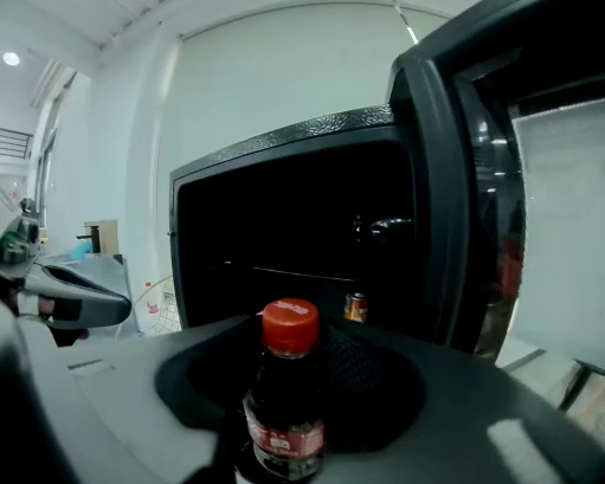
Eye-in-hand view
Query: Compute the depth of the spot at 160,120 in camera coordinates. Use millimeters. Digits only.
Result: 902
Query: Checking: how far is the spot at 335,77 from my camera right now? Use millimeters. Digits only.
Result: 704
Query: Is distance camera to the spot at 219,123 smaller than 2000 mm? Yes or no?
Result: Yes
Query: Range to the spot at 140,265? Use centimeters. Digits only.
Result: 87.8
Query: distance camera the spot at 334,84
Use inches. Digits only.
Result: 28.0
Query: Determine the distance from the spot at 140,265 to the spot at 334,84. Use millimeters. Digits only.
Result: 1509
